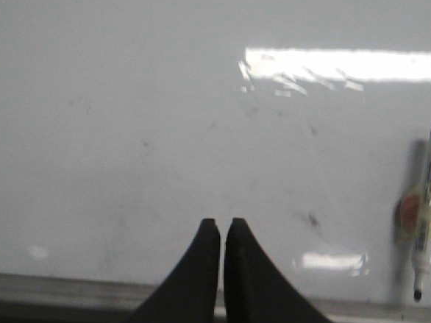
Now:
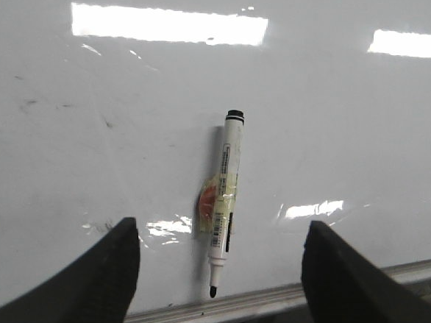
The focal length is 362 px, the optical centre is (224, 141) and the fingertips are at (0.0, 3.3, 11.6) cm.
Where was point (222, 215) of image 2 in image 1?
[428, 222]
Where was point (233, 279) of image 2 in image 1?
out of view
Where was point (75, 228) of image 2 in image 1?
[284, 214]
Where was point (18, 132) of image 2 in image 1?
[244, 132]
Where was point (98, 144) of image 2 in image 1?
[305, 147]
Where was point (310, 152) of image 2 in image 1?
out of view
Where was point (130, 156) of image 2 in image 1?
[332, 159]
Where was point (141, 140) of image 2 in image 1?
[342, 146]
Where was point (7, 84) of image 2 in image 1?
[238, 95]
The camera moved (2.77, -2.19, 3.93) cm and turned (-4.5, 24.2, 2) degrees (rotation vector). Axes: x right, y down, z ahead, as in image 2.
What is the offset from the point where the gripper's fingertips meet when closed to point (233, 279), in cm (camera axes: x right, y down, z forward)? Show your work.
Match in image 1: out of view, so can't triangulate
Depth ~ 28.8 cm
Right of the camera = (x - centre x) * depth / focal length = (233 - 224) * 28.8 / 362 = 0.7 cm
Down from the camera = (y - centre y) * depth / focal length = (279 - 141) * 28.8 / 362 = 11.0 cm
From the fingertips = (right, down, depth) - fingertips = (0.7, 11.0, 28.8) - (0.0, 3.3, 11.6) = (0.7, 7.7, 17.2) cm
Would closing now pinch that exact spot? no
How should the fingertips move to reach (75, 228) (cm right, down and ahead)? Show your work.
Match in image 1: (284, 214)
Lens distortion: small
Without the rotation = (284, 214) rotated by (4.5, -24.2, -2) degrees = (131, 186)
Disparity in x = 131 - 75 = 56 px
Pixels from centre = 131 - 224 = -93 px
Depth = (focal length * move right - pixels from centre * move ahead) / disparity = (362 * 2.77 - (-93) * 3.93) / 56 = (1002.74 - (-365.49)) / 56 = 1368.23 / 56 = 24.4 cm
Right of the camera = (x - centre x) * depth / focal length = (75 - 224) * 24.4 / 362 = -10.0 cm
Down from the camera = (y - centre y) * depth / focal length = (228 - 141) * 24.4 / 362 = 5.9 cm
From the fingertips = (right, down, depth) - fingertips = (-10.0, 5.9, 24.4) - (0.0, 3.3, 11.6) = (-10.0, 2.6, 12.8) cm
Would closing now pinch that exact spot? no
